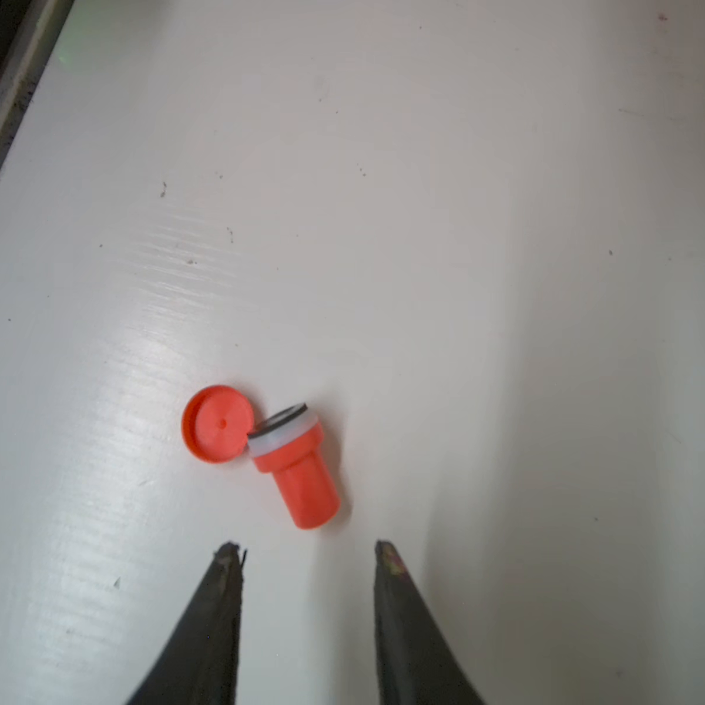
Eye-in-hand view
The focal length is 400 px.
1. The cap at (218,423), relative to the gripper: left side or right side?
Left, I think.
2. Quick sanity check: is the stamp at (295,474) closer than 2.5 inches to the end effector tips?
Yep
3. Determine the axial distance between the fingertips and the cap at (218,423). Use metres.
Looks like 0.057 metres.
